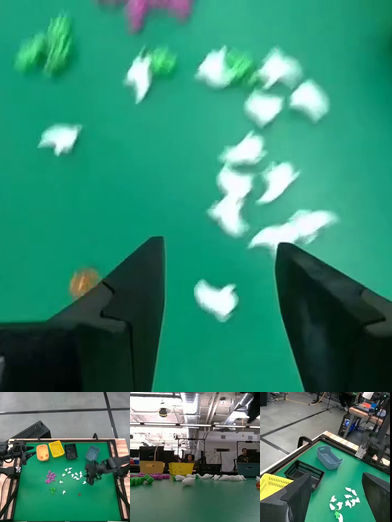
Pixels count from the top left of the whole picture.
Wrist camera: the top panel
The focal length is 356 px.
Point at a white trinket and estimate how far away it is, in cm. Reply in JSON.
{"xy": [216, 298], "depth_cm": 28.3}
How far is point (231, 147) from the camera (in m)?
0.301
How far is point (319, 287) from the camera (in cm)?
7.5
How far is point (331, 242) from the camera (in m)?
0.277
